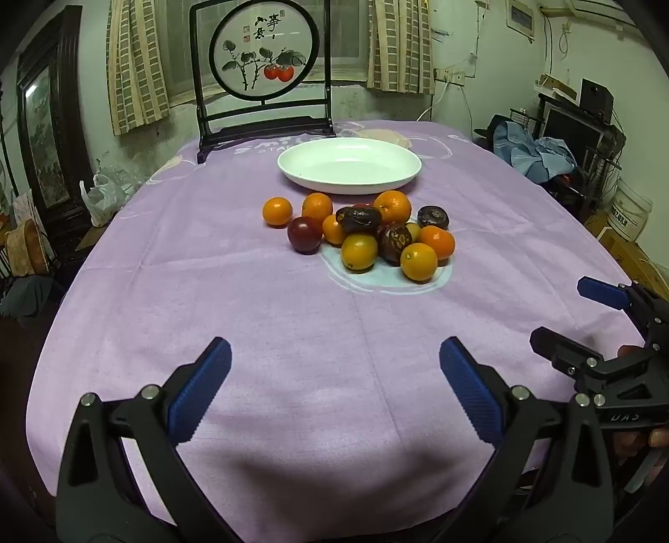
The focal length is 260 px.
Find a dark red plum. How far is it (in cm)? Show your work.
Position in the image: (304, 235)
Edge pixels: (304, 216), (304, 254)
Size in pixels = 254 - 216 = 38 px
Actual size ~ 4.2 cm
Depth = focal length * actual size / size in pixels = 260 * 4.2 / 38 = 28.7 cm
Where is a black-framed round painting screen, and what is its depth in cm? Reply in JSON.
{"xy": [264, 63], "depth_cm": 47.7}
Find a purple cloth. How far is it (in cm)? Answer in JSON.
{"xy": [293, 326], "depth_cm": 21.7}
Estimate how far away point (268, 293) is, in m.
0.245
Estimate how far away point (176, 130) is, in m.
1.019
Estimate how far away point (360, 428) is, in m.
0.148
